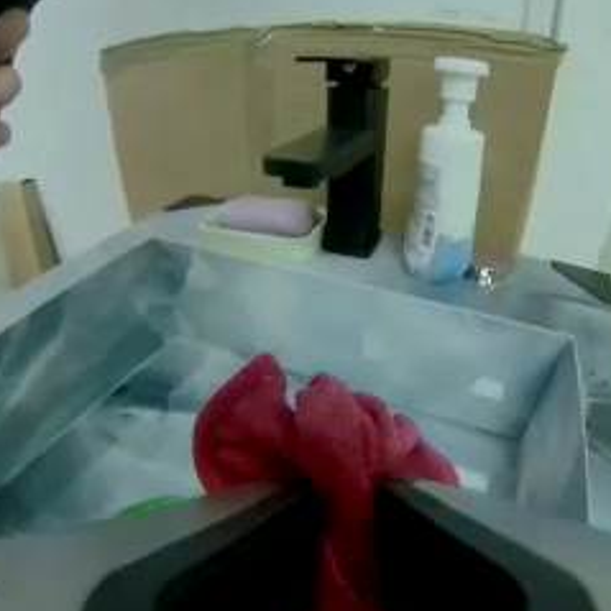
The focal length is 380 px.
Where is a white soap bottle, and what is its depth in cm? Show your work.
Position in the image: (451, 149)
Edge pixels: (434, 283), (460, 59)
Size in the image = sqrt((460 - 434)**2 + (283 - 59)**2) = 226 px
True size ~ 16.7 cm
Depth = focal length * true size / size in the image = 380 * 16.7 / 226 = 28.1 cm
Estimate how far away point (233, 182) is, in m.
0.491
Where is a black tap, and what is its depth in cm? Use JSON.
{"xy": [343, 152], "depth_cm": 24.2}
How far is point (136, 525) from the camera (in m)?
0.067
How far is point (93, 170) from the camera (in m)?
0.614
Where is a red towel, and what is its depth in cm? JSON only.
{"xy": [338, 430], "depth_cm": 10.6}
